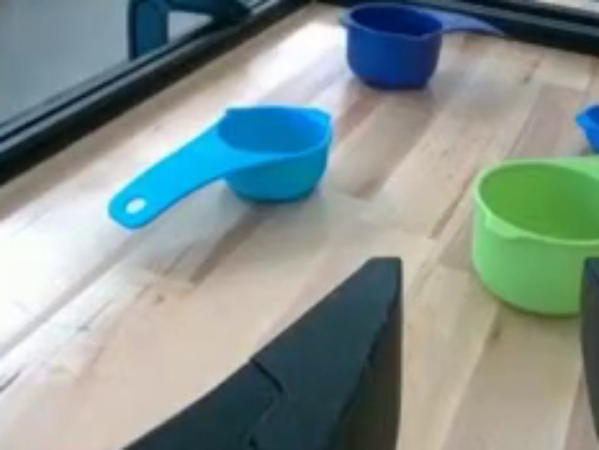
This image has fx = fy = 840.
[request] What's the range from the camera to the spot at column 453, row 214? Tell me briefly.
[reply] Approximately 46.8 centimeters.
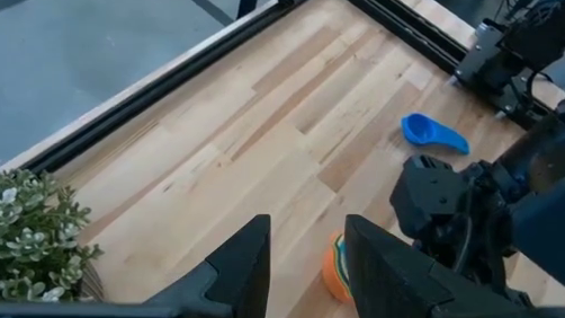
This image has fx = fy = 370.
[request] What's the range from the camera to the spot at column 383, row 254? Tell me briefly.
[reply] Approximately 7.8 centimeters.
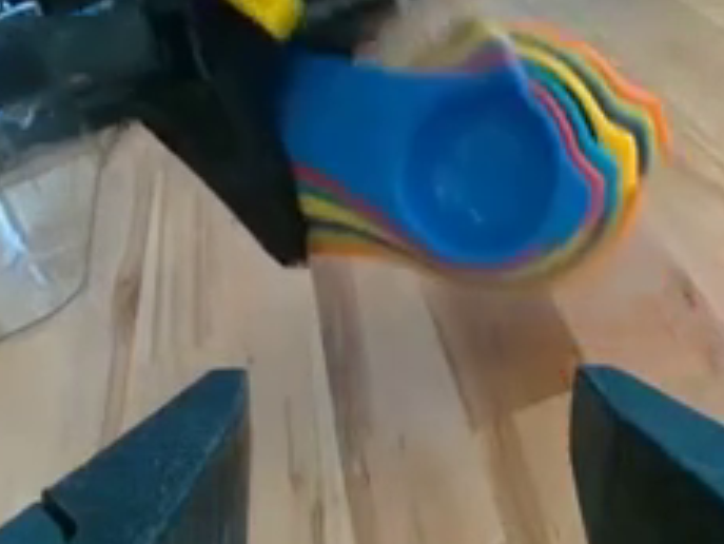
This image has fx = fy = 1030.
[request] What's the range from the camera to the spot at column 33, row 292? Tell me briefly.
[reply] Approximately 52.8 centimeters.
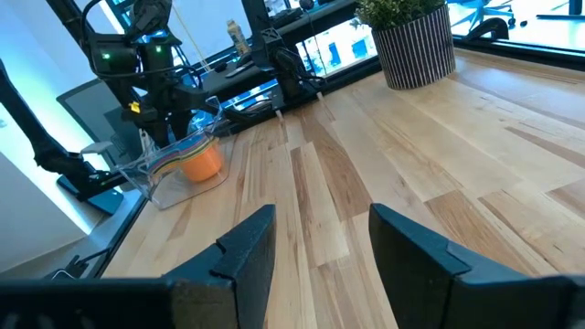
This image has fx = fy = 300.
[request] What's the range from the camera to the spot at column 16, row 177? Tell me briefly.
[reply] Approximately 233.7 centimeters.
